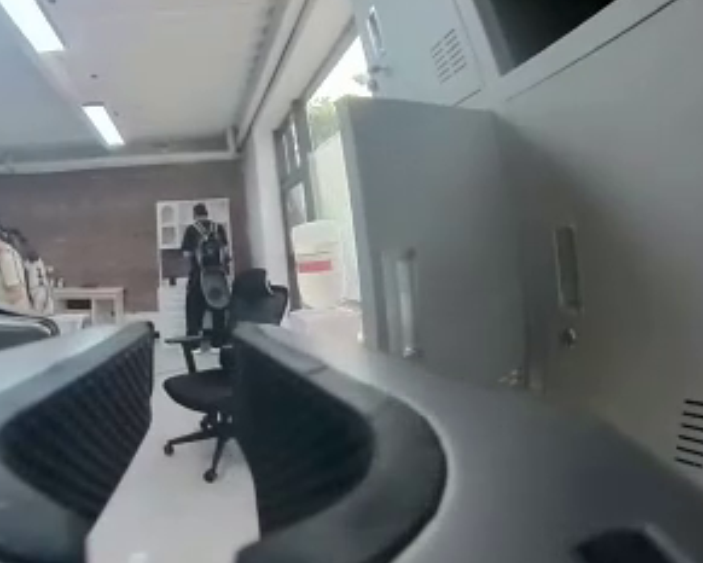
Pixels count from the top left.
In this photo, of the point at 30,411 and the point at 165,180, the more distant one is the point at 165,180.
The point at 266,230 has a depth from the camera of 4.24 m.
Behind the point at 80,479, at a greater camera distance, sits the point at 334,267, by 1.96 m.
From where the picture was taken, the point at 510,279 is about 0.51 m away.
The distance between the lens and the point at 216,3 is 1.85 m.
